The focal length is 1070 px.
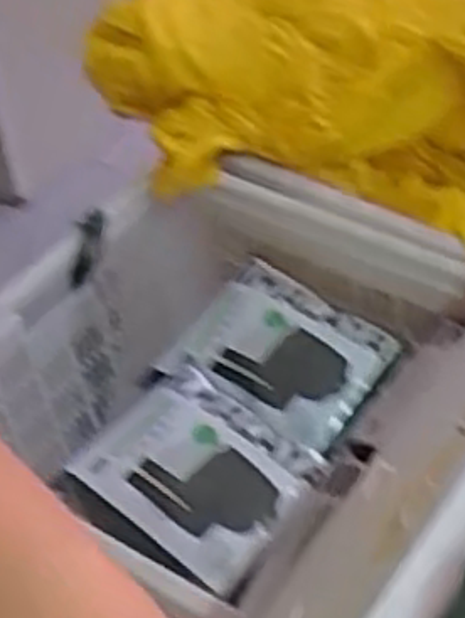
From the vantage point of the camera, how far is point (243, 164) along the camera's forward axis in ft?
4.71

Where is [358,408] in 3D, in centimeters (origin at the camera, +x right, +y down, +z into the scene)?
(15.3, 12.1, 129.3)

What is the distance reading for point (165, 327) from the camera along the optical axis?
1627 mm

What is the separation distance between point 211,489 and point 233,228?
414mm

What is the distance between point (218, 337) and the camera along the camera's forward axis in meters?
1.40

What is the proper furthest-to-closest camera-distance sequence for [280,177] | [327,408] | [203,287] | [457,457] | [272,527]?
[203,287] → [280,177] → [327,408] → [272,527] → [457,457]

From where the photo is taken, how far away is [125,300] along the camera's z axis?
1627 mm

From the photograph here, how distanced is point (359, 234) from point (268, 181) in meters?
0.15

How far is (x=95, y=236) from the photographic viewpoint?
1406 mm

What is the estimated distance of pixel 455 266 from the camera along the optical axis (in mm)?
1307

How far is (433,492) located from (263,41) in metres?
1.02

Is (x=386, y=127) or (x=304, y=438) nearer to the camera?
(x=304, y=438)

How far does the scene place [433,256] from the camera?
4.341ft

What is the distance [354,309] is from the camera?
1408mm

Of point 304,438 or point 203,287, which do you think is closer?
point 304,438

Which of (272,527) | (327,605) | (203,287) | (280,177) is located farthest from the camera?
(203,287)

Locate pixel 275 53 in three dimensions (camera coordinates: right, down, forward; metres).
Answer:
(0.060, -0.351, 1.482)

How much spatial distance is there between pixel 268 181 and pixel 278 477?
0.42 m

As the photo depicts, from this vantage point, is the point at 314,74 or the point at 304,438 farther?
the point at 314,74

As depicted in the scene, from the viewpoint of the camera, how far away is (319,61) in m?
1.47

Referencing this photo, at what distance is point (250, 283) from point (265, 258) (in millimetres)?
48

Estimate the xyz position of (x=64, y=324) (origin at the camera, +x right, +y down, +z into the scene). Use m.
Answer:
(-0.225, 0.021, 1.451)

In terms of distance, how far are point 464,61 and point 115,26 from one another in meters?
0.48
